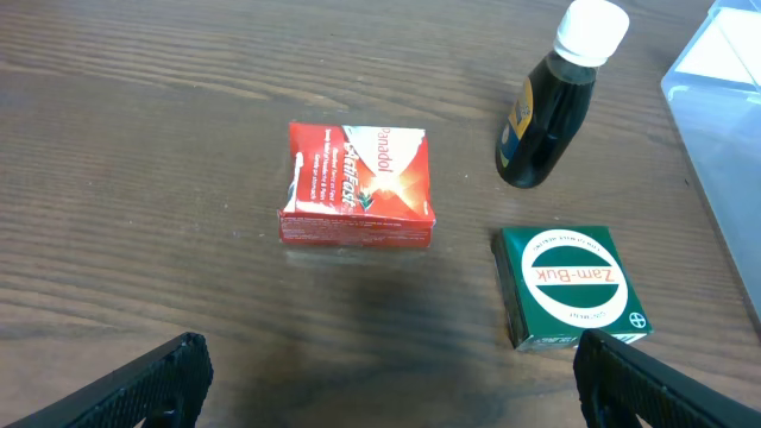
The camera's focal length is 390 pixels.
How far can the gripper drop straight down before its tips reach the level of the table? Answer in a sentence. The drop is 104 mm.
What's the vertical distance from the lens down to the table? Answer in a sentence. It's 202 mm up.
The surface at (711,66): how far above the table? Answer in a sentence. It's 41 mm up.
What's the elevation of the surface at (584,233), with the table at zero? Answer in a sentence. Its height is 25 mm.
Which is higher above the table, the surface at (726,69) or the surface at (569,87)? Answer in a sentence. It's the surface at (569,87).
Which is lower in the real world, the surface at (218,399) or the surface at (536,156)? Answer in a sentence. The surface at (218,399) is lower.
